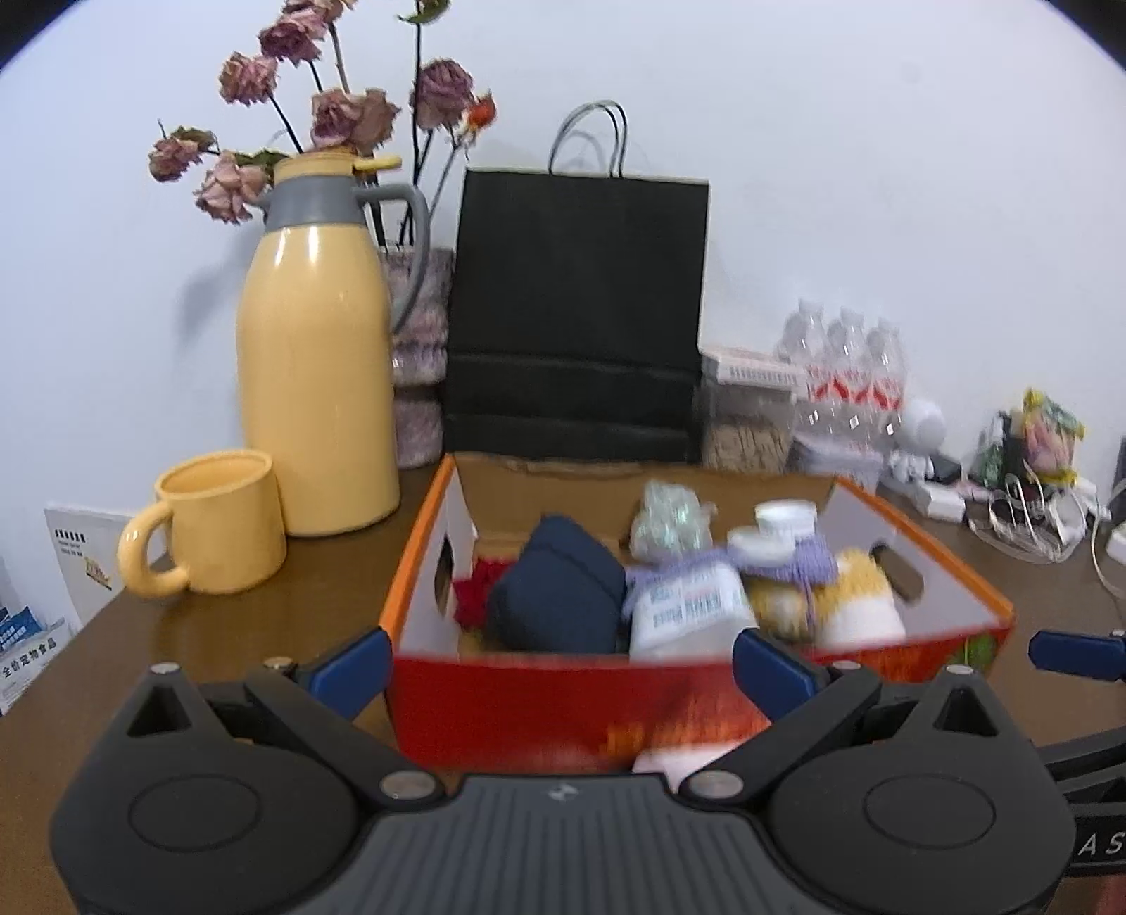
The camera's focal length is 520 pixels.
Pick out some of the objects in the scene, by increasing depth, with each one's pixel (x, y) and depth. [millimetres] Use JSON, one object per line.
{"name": "red cardboard box", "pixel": [451, 705], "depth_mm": 186}
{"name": "dark blue cloth", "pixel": [565, 591], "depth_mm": 262}
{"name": "purple cloth", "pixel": [813, 563], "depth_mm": 277}
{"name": "yellow mug", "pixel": [221, 512], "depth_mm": 292}
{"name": "dried pink rose", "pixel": [336, 112], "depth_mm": 321}
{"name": "dried pink rose", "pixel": [225, 191], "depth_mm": 326}
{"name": "dried pink rose", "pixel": [440, 96], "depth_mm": 340}
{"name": "dried pink rose", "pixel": [374, 126], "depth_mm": 349}
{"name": "clear plastic wrap", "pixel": [671, 523], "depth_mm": 359}
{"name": "black paper bag", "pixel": [575, 300], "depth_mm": 491}
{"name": "clear plastic container", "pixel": [747, 400], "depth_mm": 510}
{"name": "plastic water bottle", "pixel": [889, 365], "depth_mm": 572}
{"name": "plastic water bottle", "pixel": [804, 342], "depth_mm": 575}
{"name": "plastic water bottle", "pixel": [851, 362], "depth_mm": 576}

